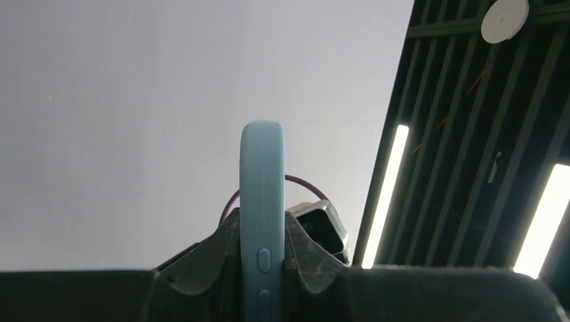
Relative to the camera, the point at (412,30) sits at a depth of 252.7 centimeters.
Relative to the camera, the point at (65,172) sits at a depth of 68.6 centimeters.
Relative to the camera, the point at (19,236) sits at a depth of 68.5 centimeters.
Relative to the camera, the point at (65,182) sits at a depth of 69.1 centimeters.
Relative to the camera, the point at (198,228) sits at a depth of 83.0 centimeters.
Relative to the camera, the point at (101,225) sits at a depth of 74.2 centimeters.
